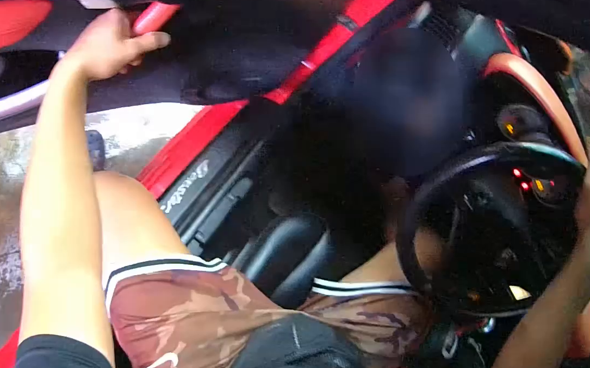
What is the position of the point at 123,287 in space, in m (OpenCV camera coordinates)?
(-0.236, 0.144, 0.407)

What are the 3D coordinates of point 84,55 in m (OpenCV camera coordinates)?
(-0.229, -0.151, 0.303)

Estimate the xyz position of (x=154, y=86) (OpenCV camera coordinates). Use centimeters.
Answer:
(-23.7, -17.4, 52.6)

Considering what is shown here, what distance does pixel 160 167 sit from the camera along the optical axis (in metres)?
0.724

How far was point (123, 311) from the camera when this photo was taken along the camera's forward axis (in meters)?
0.400

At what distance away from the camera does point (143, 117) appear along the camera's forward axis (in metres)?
1.386

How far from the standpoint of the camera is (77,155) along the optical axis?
0.965 feet

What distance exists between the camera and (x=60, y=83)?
0.939 ft

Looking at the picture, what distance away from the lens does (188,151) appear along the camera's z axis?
74.8 cm

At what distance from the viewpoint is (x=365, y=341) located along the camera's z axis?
0.537m

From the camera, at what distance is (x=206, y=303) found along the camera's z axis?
0.454m

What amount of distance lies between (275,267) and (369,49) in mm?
507

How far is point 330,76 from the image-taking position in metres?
0.802
